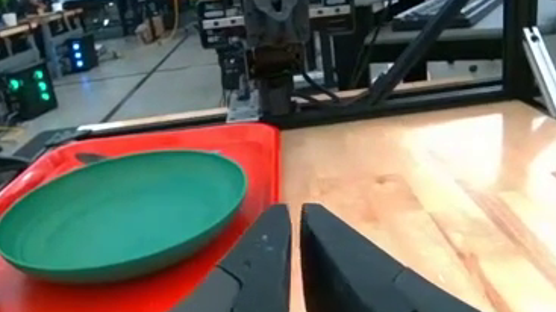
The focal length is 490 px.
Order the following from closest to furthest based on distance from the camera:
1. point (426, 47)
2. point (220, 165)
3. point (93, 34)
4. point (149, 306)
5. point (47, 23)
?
point (149, 306), point (220, 165), point (426, 47), point (47, 23), point (93, 34)

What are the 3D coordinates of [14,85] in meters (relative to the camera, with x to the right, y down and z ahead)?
(-2.576, -0.687, 4.606)

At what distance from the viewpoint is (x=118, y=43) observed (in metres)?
5.966

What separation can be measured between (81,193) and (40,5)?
5.464 metres

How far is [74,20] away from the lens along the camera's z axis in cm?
549.9

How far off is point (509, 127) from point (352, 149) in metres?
0.202

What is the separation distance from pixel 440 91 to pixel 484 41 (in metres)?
0.208

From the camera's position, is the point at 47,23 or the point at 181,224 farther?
the point at 47,23

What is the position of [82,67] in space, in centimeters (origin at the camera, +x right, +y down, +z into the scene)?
(-228.4, -103.3, 556.8)

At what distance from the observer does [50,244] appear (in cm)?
48.0

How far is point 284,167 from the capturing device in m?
0.625

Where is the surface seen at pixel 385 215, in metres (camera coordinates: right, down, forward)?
(0.102, 0.057, 0.480)

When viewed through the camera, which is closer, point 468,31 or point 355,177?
point 355,177

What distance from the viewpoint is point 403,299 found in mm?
66

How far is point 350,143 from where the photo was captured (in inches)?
26.55

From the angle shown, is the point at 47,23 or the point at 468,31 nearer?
the point at 468,31

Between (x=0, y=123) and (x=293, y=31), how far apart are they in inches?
196.02

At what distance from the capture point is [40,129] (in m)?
4.247

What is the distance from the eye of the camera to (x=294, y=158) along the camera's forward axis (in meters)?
0.648

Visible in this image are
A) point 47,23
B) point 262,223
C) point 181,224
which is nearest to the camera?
point 262,223

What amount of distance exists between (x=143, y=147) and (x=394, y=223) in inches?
16.71

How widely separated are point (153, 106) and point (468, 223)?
3784 millimetres

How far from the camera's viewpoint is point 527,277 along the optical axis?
37.1cm
